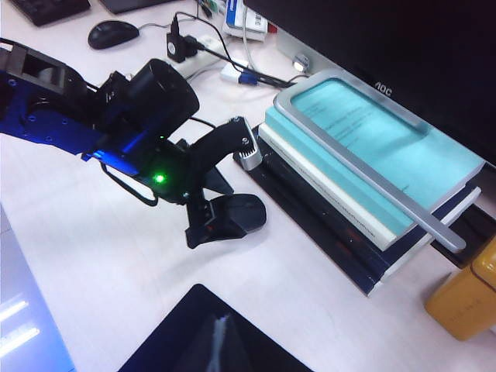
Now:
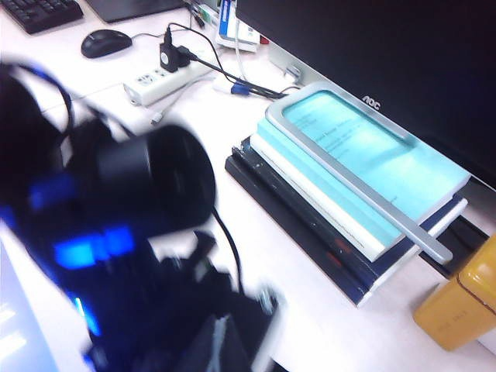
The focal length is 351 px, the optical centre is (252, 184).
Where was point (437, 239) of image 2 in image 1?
[450, 227]
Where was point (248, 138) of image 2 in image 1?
[256, 127]
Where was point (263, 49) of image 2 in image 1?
[271, 38]
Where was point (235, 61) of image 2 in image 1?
[243, 50]
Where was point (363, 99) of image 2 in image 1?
[375, 85]
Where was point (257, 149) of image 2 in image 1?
[265, 139]
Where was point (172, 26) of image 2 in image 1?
[179, 16]
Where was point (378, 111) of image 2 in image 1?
[390, 98]
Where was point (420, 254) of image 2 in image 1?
[432, 243]
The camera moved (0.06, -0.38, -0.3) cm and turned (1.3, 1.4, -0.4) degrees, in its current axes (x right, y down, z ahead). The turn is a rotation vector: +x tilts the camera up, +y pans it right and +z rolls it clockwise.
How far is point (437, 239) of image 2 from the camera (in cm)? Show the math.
In image 1: (450, 227)
Lens distortion: small
With the camera's turn undone = (450, 227) rotated by (-1.3, -1.4, 0.4) degrees = (439, 236)
Shift in y = 236 − 239 = -3 px, too small to triangulate
Depth by eye ≈ 51.6 cm
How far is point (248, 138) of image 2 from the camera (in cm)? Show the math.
In image 1: (256, 127)
Lens distortion: small
With the camera's turn undone = (256, 127) rotated by (-1.3, -1.4, 0.4) degrees = (248, 135)
Shift in y = 135 − 138 = -3 px, too small to triangulate
Depth by eye ≈ 56.5 cm
